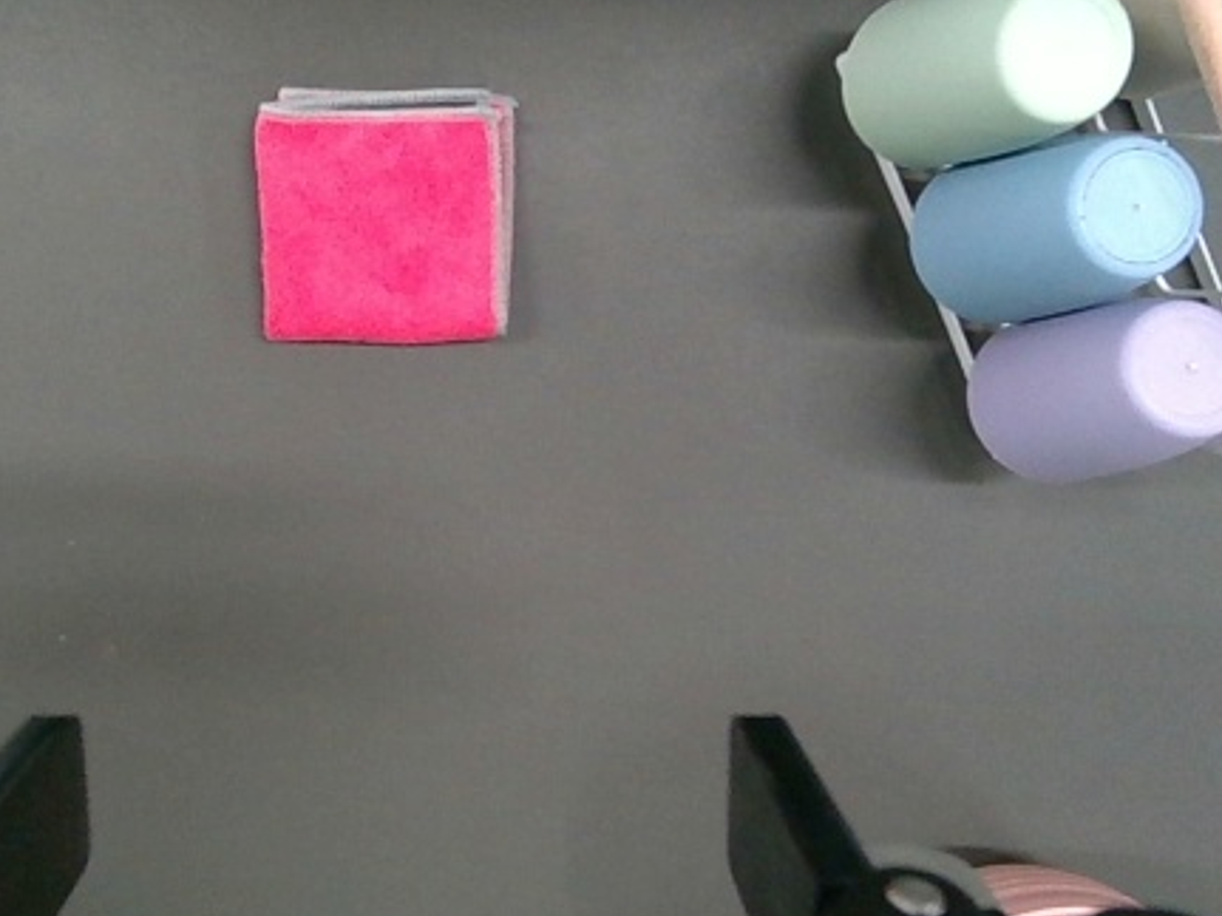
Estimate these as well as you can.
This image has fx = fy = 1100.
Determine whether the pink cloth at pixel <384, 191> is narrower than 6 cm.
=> Nope.
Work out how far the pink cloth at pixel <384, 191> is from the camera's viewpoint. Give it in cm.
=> Roughly 53.1 cm.
